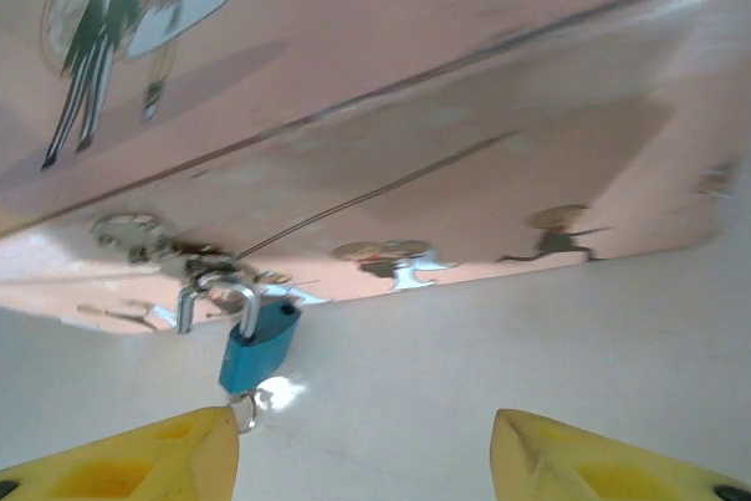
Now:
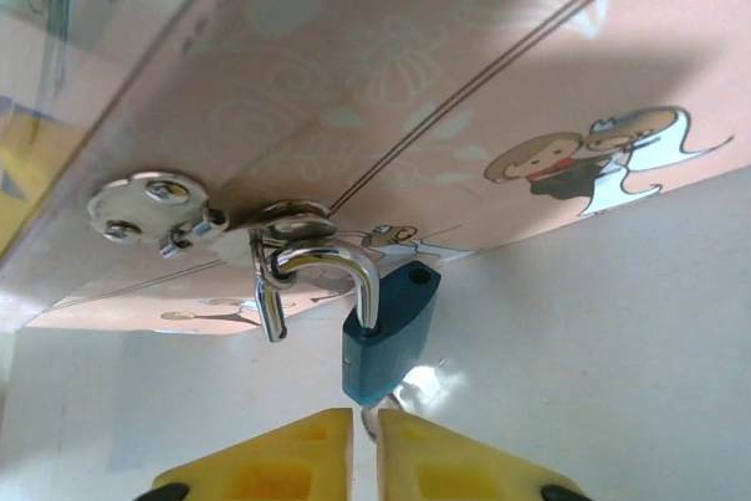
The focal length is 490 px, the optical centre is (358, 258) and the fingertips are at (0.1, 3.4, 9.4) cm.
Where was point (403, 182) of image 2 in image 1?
[285, 249]
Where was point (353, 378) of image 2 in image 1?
[229, 372]
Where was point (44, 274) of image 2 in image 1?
[23, 256]
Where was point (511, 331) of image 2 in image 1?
[341, 357]
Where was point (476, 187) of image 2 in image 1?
[328, 260]
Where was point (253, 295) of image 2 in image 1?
[171, 299]
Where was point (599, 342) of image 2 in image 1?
[390, 369]
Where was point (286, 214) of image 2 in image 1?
[212, 253]
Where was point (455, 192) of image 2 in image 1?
[315, 260]
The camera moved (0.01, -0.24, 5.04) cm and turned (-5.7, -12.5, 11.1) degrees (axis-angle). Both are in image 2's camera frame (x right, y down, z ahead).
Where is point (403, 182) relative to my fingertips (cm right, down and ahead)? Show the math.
Match in image 1: (285, 249)
Lens distortion: small
Without the rotation = (285, 249) rotated by (5.7, 12.5, -11.1) degrees = (387, 204)
Shift in y = 204 - 182 = 22 px
Pixels from centre = 204 - 258 = -54 px
Depth = (focal length × move down - pixels from centre × move ahead) / shift = (490 × (-0.24) - (-54) × 5.04) / 22 = (-117.6 - (-272.16)) / 22 = 154.56 / 22 = 7.0 cm
Right of the camera = (x - centre x) × depth / focal length = (403 - 358) × 7.0 / 490 = 0.6 cm
Down from the camera = (y - centre y) × depth / focal length = (182 - 258) × 7.0 / 490 = -1.1 cm
Offset = (right, down, depth) - fingertips = (0.6, -1.1, 7.0) - (0.1, 3.4, 9.4) = (0.5, -4.5, -2.4) cm
Would the fingertips close on that exact spot? no
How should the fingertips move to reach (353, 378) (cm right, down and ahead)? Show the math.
Match in image 1: (229, 372)
Lens distortion: small
Without the rotation = (229, 372) rotated by (5.7, 12.5, -11.1) degrees = (358, 331)
Shift in y = 331 - 378 = -47 px
Pixels from centre = 331 - 258 = 73 px
Depth = (focal length × move down - pixels from centre × move ahead) / shift = (490 × (-0.24) - 73 × 5.04) / (-47) = (-117.6 - 367.92) / (-47) = -485.52 / (-47) = 10.3 cm
Right of the camera = (x - centre x) × depth / focal length = (353 - 358) × 10.3 / 490 = -0.1 cm
Down from the camera = (y - centre y) × depth / focal length = (378 - 258) × 10.3 / 490 = 2.5 cm
Offset = (right, down, depth) - fingertips = (-0.1, 2.5, 10.3) - (0.1, 3.4, 9.4) = (-0.2, -0.9, 0.9) cm
Would the fingertips close on that exact spot? maybe
